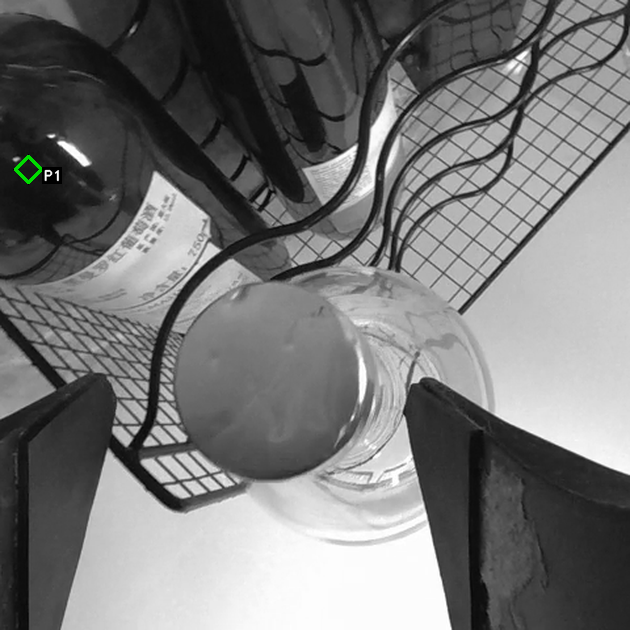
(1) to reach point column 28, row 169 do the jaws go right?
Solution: nope
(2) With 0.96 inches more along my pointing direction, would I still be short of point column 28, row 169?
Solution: yep
